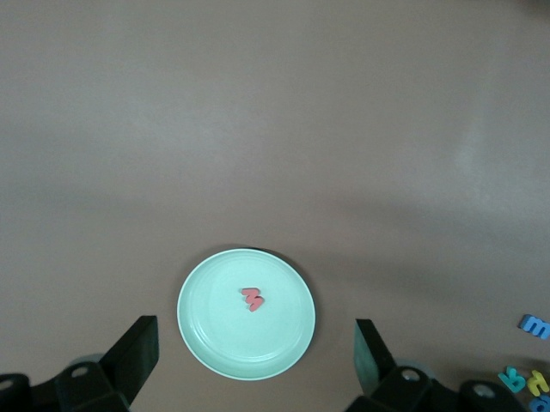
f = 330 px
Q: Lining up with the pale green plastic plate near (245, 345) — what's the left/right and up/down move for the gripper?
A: 3.9 cm left, 17.3 cm down
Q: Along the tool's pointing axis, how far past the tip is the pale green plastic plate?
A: 32.6 cm
